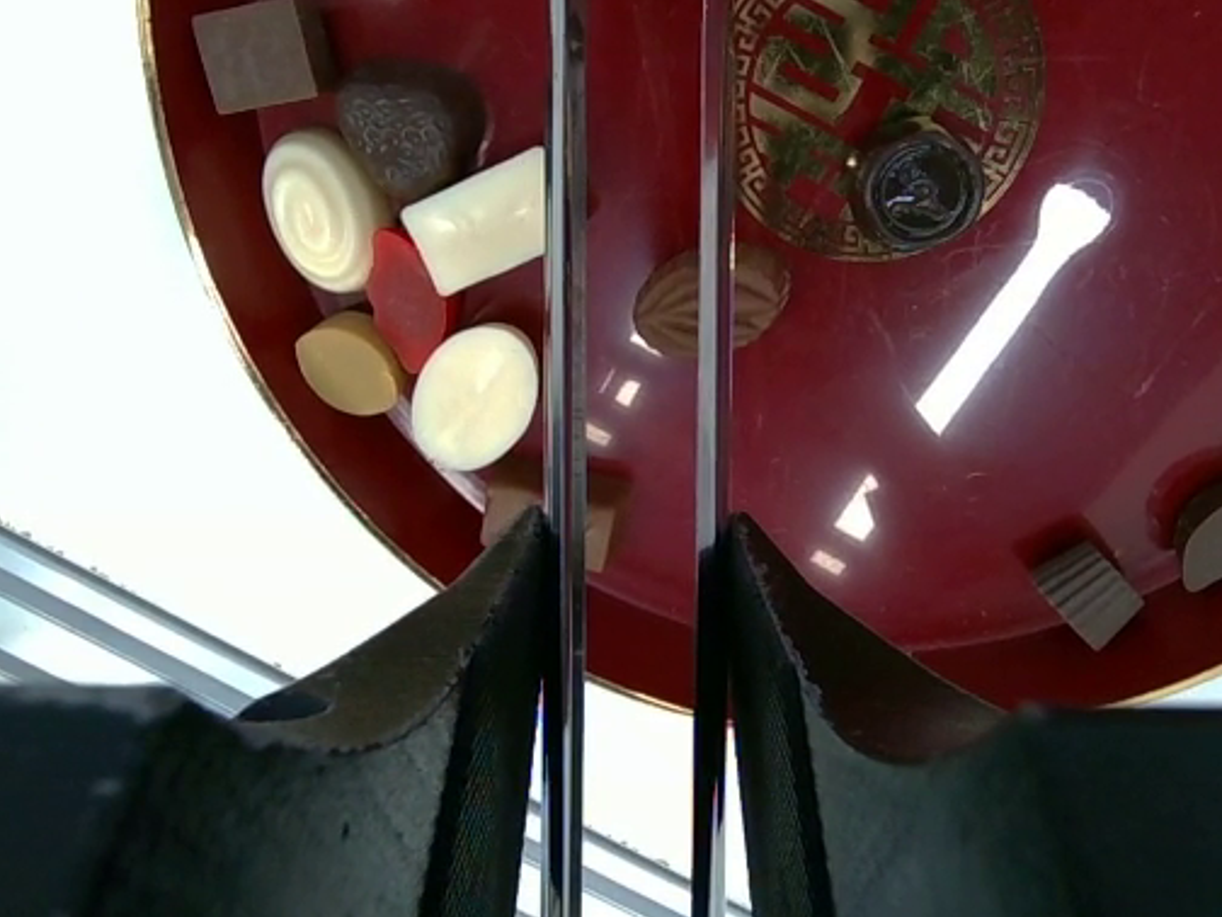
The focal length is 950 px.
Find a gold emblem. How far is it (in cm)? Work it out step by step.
Position in the image: (888, 23)
Edges: (735, 87), (1043, 87)
Apparent size = 1043 − 735 = 308 px
True size ≈ 6.4 cm
Depth = focal length × true size ÷ apparent size = 950 × 6.4 ÷ 308 = 19.7 cm
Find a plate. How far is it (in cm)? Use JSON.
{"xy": [1165, 35], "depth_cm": 19.0}
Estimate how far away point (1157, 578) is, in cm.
23.0
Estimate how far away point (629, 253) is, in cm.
22.0
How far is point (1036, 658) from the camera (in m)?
0.236
